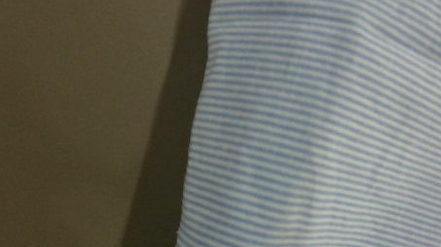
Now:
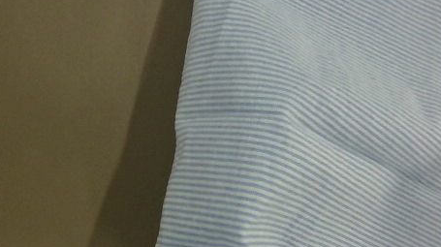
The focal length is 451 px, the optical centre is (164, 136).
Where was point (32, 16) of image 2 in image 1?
out of view
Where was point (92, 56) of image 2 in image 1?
out of view
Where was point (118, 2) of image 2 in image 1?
out of view
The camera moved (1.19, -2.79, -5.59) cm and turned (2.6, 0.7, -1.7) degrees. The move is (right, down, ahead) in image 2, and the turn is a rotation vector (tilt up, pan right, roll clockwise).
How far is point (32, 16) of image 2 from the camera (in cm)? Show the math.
Match in image 1: out of view, so can't triangulate
Depth by eye: about 20.5 cm
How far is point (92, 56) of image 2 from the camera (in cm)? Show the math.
Match in image 1: out of view, so can't triangulate
Depth by eye: about 21.0 cm
